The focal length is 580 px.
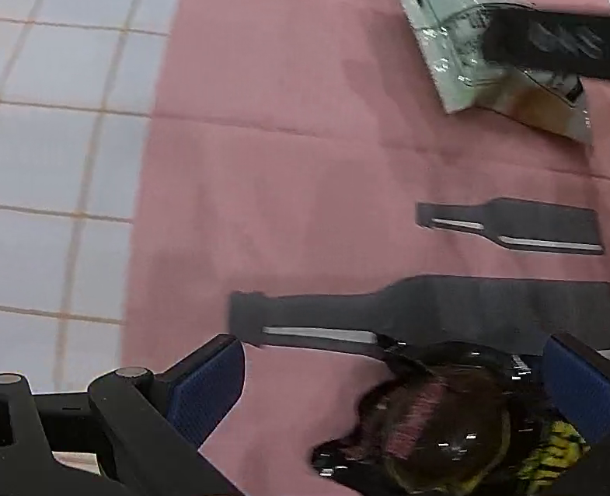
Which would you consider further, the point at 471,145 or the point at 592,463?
the point at 471,145

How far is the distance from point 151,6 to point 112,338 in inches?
6.22

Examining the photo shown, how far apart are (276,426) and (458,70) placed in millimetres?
165

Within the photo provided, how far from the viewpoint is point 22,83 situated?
220mm

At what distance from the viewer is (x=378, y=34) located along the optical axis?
10.88 inches

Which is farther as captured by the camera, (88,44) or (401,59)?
(401,59)

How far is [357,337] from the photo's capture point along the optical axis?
206 millimetres

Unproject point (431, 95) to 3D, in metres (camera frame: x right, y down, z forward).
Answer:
(0.060, -0.073, 0.266)

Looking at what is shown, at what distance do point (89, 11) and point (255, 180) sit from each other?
0.12 meters

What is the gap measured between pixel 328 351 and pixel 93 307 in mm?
83

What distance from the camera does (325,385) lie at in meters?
0.20

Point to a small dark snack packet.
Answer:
(452,439)

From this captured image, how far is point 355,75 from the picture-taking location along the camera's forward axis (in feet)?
0.86

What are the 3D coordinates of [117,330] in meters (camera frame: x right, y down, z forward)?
(-0.064, 0.028, 0.189)

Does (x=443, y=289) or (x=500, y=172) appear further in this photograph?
(x=500, y=172)

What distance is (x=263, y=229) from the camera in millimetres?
217

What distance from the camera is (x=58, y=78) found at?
0.23 m

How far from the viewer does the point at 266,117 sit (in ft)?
0.79
